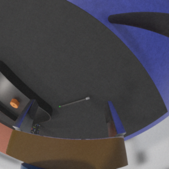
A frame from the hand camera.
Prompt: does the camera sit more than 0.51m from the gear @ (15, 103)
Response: no

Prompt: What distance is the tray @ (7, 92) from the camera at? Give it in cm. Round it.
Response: It's 26cm away.

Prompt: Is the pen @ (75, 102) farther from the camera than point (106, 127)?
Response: no

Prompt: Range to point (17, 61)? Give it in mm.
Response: The camera is 191mm from point (17, 61).

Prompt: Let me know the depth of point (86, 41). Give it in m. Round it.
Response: About 0.18m from the camera.

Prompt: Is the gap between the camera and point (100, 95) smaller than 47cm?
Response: yes

